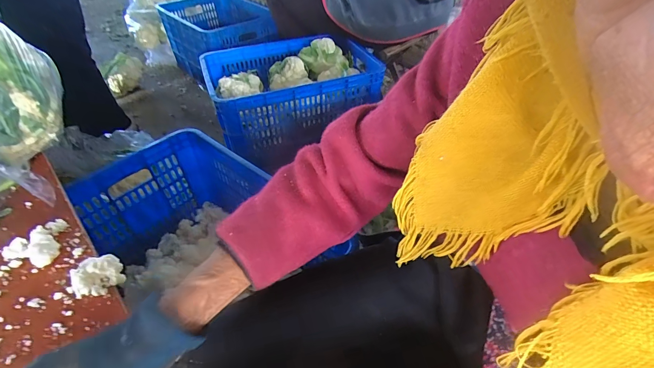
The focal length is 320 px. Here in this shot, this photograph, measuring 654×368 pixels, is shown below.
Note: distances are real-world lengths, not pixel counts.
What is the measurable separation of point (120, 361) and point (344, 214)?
0.732ft

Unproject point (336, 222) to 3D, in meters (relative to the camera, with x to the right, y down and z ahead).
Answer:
(0.010, 0.040, 0.343)

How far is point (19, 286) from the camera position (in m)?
0.37

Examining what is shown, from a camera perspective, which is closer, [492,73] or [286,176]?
[492,73]

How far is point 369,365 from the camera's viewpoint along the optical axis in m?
0.31

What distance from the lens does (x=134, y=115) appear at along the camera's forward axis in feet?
3.88

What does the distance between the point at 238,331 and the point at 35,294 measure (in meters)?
0.25

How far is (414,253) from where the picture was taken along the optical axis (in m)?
0.27

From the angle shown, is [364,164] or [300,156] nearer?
[364,164]

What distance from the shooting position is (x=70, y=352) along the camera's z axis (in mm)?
237

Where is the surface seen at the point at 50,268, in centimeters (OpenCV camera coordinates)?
(-33.2, 10.1, 38.8)

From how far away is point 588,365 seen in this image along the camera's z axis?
12.3cm

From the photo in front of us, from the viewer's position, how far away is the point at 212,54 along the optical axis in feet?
3.24

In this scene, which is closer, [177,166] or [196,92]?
[177,166]

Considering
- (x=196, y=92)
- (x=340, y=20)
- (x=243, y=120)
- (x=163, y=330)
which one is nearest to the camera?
(x=163, y=330)

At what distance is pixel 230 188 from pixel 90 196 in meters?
0.27

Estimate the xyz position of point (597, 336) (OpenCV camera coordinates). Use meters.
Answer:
(0.098, 0.055, 0.118)

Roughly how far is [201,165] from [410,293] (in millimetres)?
614

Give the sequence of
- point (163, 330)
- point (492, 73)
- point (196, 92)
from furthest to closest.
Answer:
point (196, 92), point (163, 330), point (492, 73)

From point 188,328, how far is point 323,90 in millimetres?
761

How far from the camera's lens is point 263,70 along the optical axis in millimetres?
1162

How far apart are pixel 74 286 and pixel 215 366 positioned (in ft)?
0.64

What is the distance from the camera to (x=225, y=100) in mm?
834
